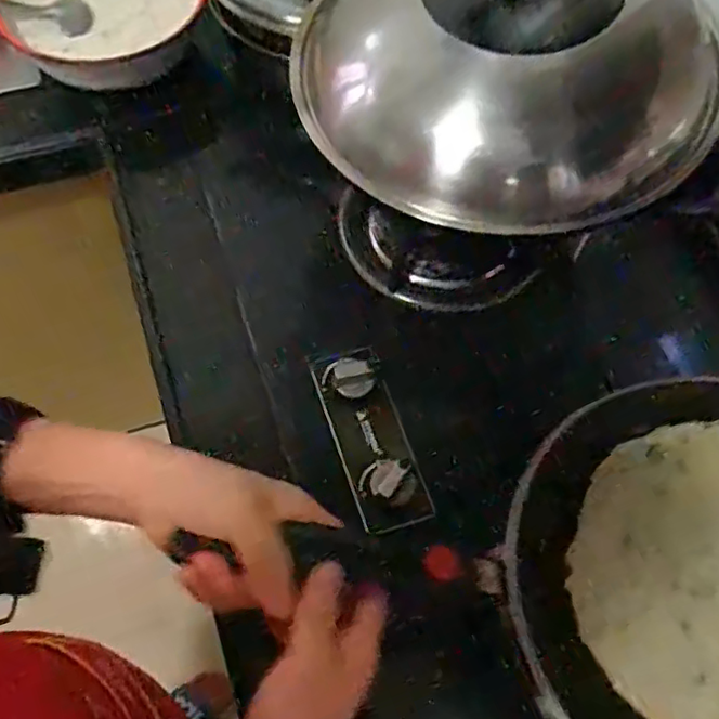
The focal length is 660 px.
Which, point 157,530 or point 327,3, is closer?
point 157,530

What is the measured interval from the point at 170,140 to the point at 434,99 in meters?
0.36

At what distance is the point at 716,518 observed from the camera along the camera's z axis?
0.45m

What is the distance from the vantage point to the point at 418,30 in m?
0.57

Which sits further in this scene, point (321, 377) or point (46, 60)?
point (46, 60)

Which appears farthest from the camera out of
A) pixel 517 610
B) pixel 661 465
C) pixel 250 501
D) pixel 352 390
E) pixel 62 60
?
pixel 62 60

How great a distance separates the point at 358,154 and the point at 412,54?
8.8 cm

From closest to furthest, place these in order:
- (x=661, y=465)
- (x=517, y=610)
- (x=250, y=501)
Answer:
(x=250, y=501)
(x=517, y=610)
(x=661, y=465)

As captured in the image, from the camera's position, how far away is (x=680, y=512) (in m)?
0.46

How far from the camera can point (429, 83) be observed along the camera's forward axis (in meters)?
0.57

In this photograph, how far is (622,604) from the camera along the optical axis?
1.386 feet

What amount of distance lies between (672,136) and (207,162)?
48.4 centimetres

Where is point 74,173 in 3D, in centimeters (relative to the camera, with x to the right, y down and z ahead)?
(-34.0, -21.7, 79.5)

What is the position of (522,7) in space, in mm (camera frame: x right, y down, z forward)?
(120, -259, 528)

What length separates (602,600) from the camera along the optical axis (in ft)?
1.39

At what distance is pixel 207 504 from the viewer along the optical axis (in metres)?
0.34

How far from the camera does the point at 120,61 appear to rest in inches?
29.28

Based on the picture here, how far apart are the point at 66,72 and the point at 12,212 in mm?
178

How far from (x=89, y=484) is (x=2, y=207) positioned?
59.9 cm

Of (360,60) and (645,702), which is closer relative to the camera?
(645,702)

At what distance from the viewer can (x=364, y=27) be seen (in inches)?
23.10

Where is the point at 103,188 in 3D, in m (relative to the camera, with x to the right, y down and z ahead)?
(-0.310, -0.202, 0.806)

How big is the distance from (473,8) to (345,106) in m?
0.12
